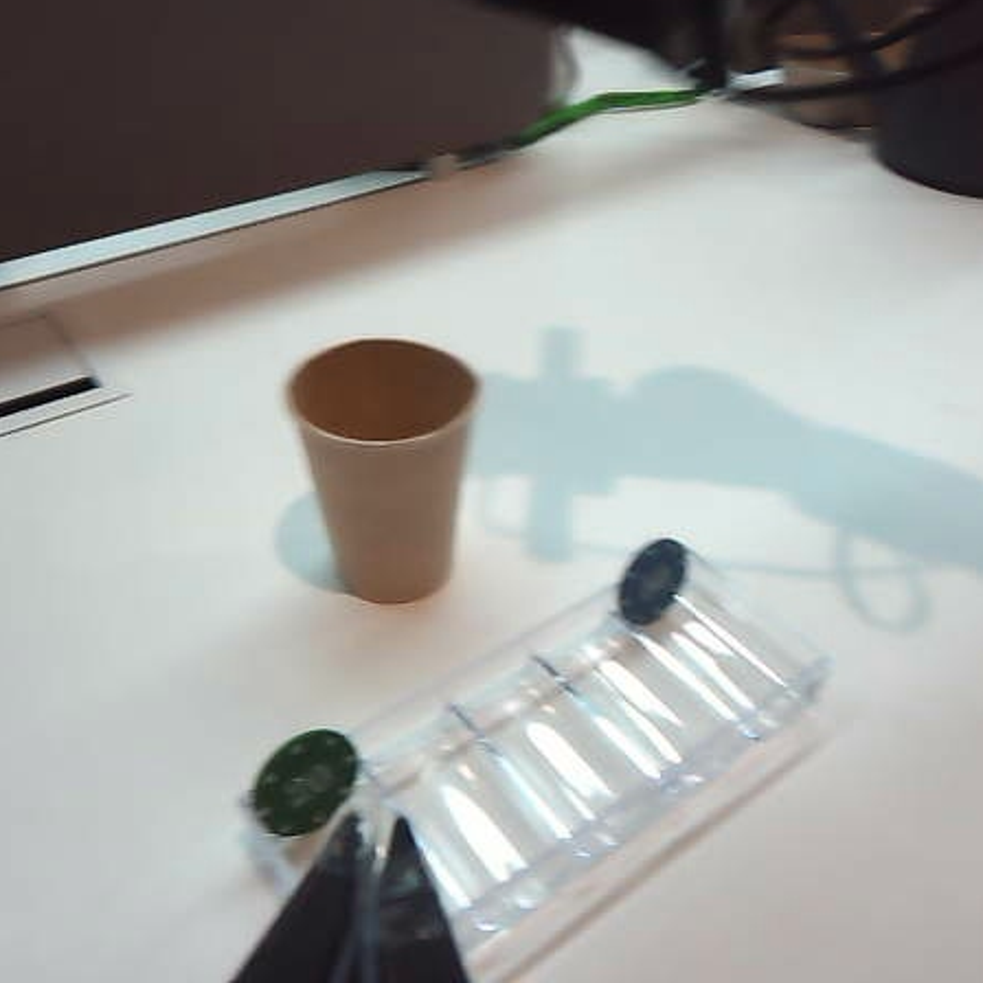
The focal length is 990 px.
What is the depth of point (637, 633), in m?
0.404
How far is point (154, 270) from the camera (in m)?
0.647
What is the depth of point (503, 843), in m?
0.330
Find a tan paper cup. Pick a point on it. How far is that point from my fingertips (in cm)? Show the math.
Where the fingertips would meet: pixel (371, 858), depth ≈ 9.5 cm
Tan paper cup: pixel (385, 407), depth ≈ 42.2 cm
Ahead = object depth - fingertip depth = 42.2 - 9.5 = 32.7 cm
Right of the fingertips ≈ -2.6 cm
Down from the fingertips ≈ -6.0 cm
Distance = sqrt(ahead^2 + right^2 + down^2) = sqrt(32.7^2 + (-2.6)^2 + (-6.0)^2) = 33.3 cm
